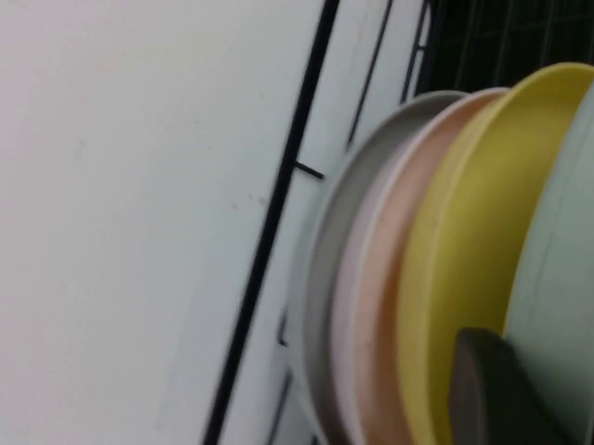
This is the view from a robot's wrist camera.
Q: I want the one farther from the camera, the spot at (570, 398) or the spot at (369, 219).
A: spot at (369, 219)
Q: is the spot at (371, 408) further away than 10 centimeters from cam
A: Yes.
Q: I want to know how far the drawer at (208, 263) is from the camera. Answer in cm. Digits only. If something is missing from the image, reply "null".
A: null
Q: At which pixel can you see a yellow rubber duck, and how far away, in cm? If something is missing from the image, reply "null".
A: null
